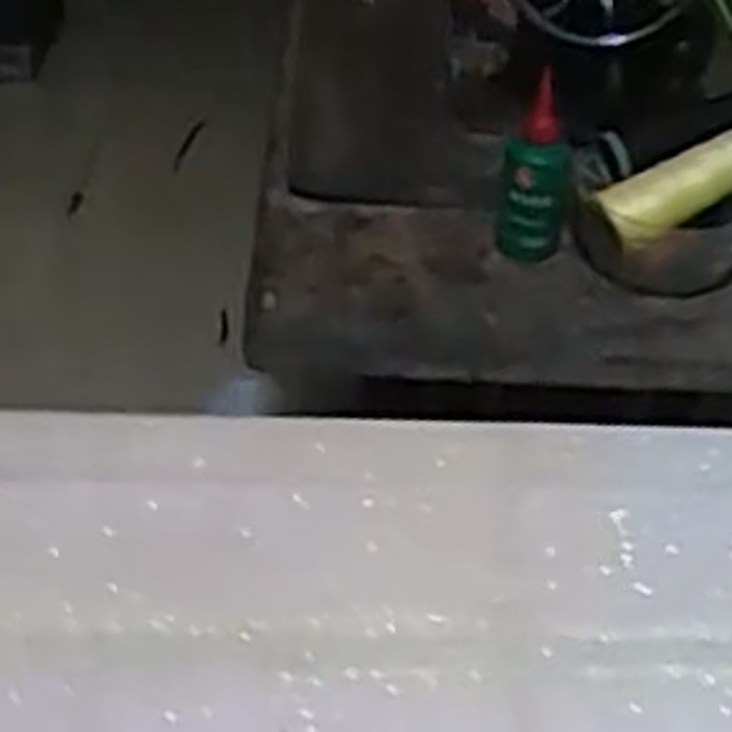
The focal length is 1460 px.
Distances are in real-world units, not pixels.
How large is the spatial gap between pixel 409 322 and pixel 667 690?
12.03 inches

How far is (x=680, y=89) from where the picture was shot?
994 millimetres

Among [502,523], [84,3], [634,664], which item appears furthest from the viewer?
[84,3]

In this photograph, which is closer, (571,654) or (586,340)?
(571,654)

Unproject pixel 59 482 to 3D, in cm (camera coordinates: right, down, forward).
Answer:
(-14.7, 5.6, 72.6)

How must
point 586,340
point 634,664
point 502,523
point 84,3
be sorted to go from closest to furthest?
point 634,664, point 502,523, point 586,340, point 84,3

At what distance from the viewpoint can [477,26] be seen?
1171mm

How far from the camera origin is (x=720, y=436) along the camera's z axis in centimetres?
75.5

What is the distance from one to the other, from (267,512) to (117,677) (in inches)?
4.46

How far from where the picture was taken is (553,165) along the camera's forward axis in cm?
87.8

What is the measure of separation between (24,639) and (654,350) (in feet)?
1.307

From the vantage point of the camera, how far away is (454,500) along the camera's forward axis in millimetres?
725

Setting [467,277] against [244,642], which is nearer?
[244,642]

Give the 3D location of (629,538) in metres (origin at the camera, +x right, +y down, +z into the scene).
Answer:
(0.127, 0.083, 0.695)

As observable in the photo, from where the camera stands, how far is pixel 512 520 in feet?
2.337

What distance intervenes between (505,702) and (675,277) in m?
0.340

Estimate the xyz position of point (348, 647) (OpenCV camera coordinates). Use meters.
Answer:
(-0.007, 0.125, 0.654)

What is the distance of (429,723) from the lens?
2.029 ft

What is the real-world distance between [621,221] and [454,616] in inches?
11.56

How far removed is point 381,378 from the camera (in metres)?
0.850

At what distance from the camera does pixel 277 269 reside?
0.876 metres

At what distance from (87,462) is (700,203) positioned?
1.272ft
